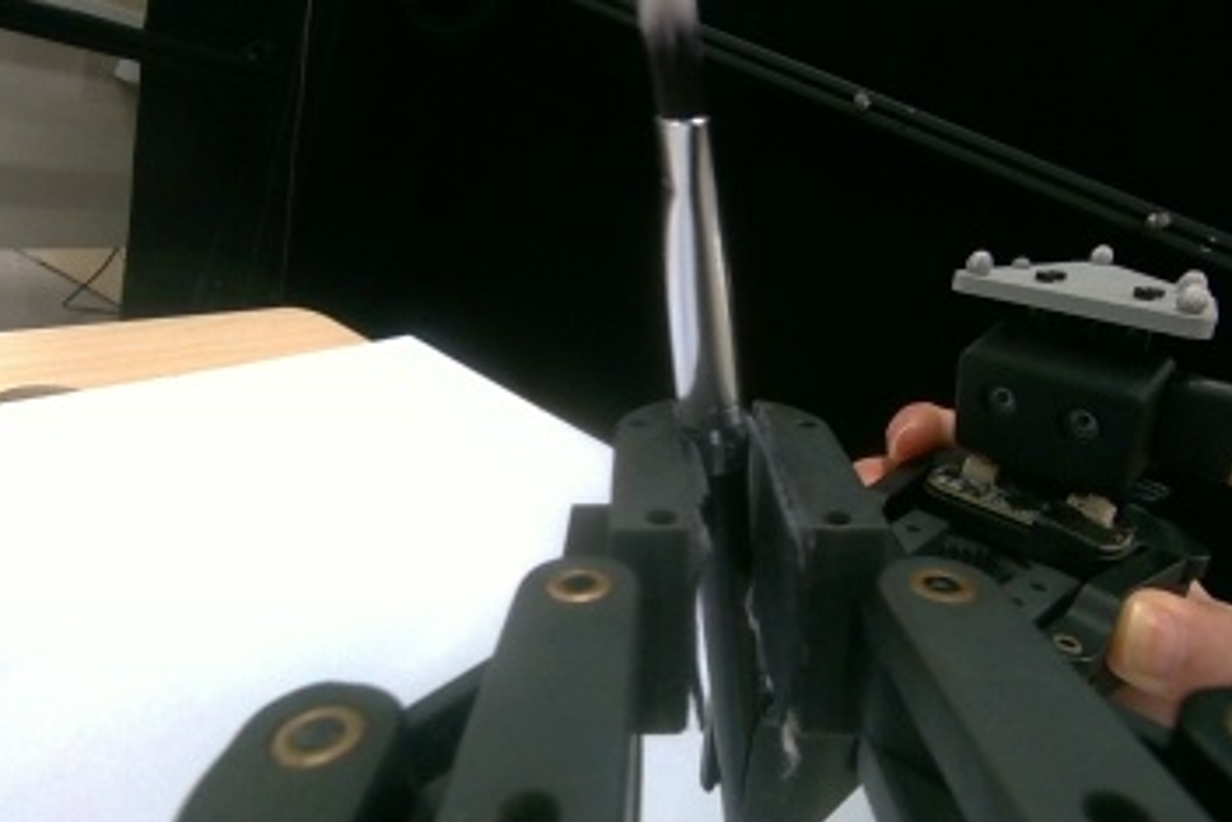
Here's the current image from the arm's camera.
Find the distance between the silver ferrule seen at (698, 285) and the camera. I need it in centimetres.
9.2 centimetres from the camera.

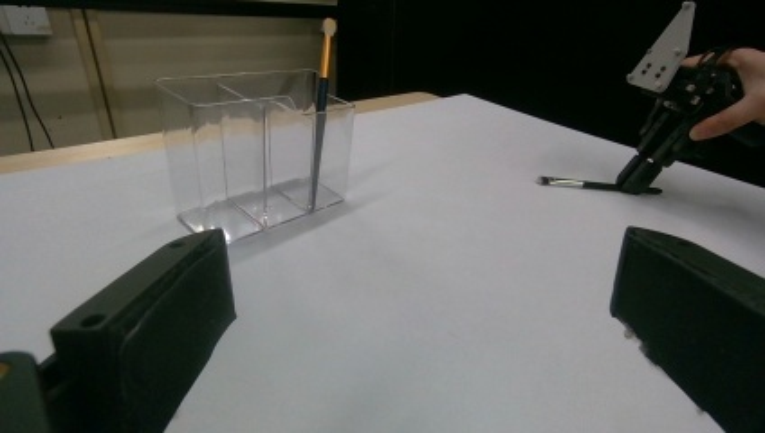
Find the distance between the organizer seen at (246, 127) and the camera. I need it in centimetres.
24.7 centimetres from the camera.

